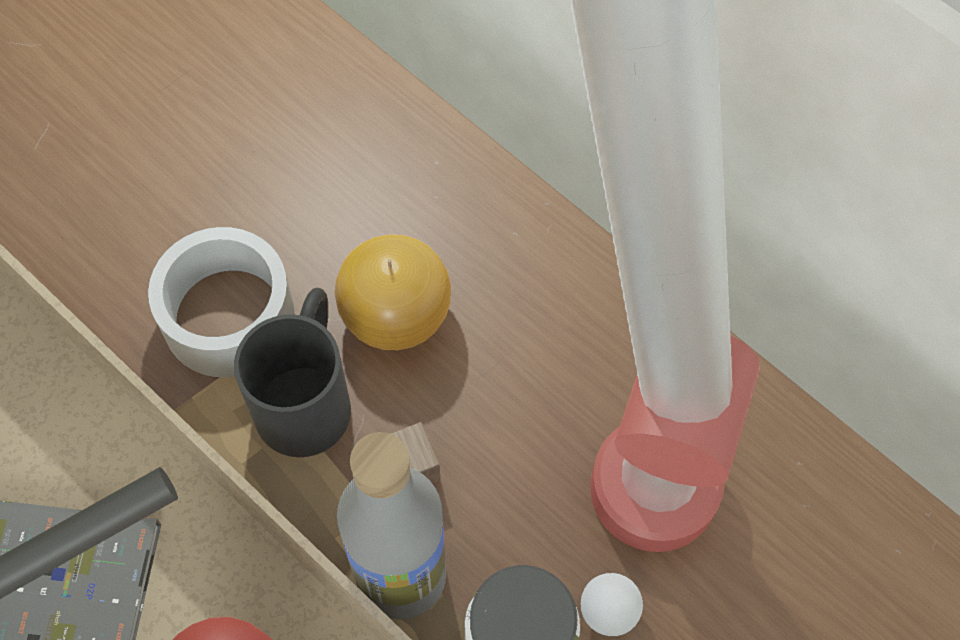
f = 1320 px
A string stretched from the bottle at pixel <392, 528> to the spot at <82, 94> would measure 0.51 m.
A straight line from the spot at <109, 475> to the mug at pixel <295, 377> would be 0.14 m long.
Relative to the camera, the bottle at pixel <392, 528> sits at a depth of 0.72 m.
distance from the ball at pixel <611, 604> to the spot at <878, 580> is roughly 0.19 m
